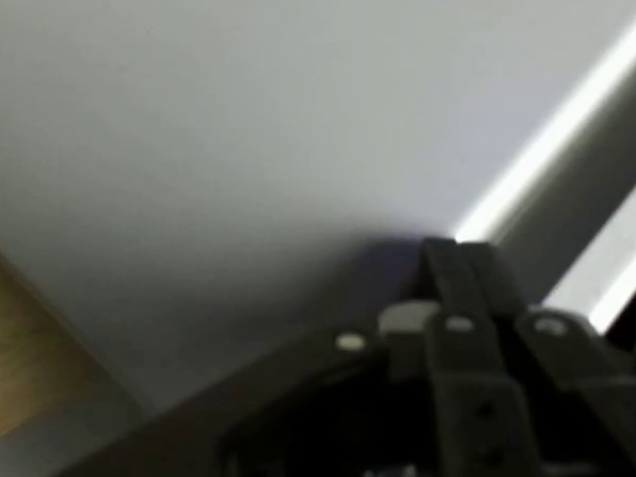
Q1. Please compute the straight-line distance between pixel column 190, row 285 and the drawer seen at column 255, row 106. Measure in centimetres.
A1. About 4.7 cm

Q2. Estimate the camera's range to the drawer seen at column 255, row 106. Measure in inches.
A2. About 7.5 in

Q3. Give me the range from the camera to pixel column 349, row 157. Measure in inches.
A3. About 7.2 in

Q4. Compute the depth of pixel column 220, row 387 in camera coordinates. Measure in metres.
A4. About 0.112 m

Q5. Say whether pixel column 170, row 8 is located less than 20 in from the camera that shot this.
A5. Yep

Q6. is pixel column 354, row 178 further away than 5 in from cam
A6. Yep

